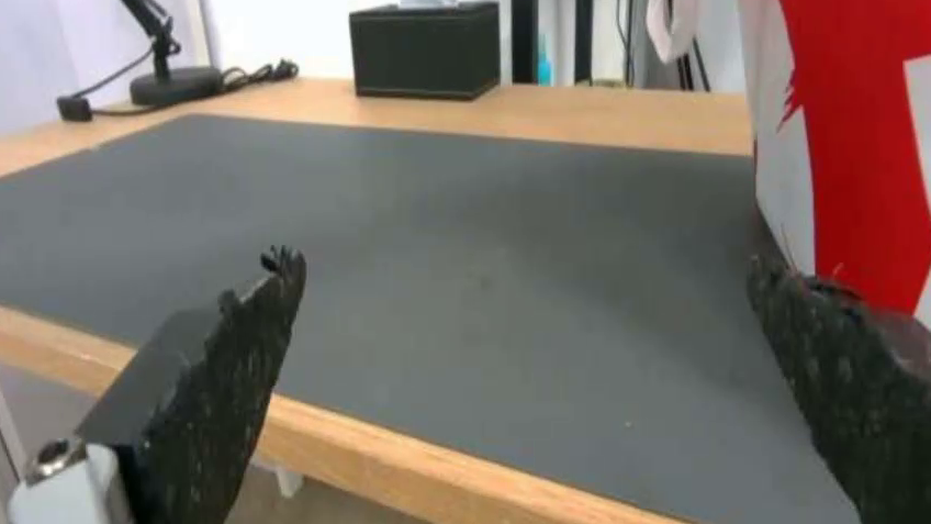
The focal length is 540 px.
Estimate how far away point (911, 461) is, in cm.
8.0
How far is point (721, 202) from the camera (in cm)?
45.7
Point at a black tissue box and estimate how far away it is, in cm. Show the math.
Position in the image: (413, 53)
Edges: (353, 55), (499, 50)
Apparent size = sqrt((499 - 353)**2 + (55 - 50)**2) = 146 px
Physical size ~ 22.5 cm
Distance = focal length * physical size / apparent size = 540 * 22.5 / 146 = 83.2 cm
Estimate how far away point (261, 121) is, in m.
0.749
